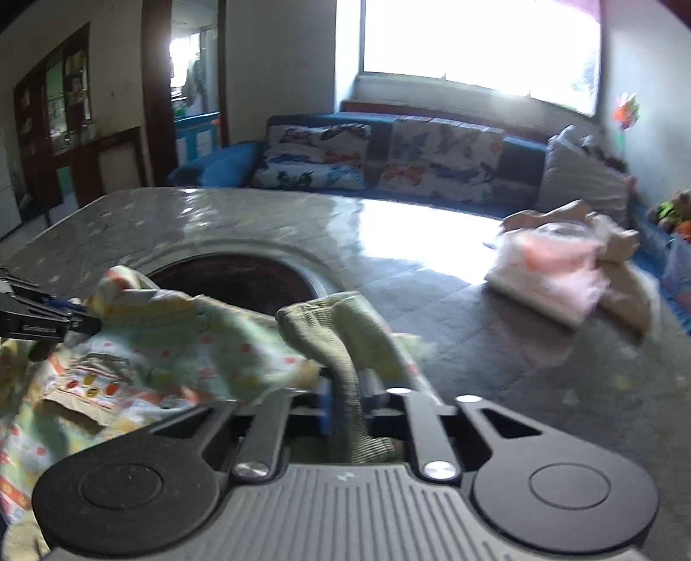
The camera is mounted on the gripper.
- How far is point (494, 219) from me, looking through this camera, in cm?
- Maybe 47.9cm.
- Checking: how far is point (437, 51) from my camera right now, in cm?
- 191.6cm, roughly.
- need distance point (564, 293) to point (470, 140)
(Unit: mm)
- 1537mm
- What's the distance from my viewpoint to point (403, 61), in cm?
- The depth is 203.6cm.
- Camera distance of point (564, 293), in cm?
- The camera is 25.5cm from point (564, 293).
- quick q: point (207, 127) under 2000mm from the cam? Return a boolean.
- false
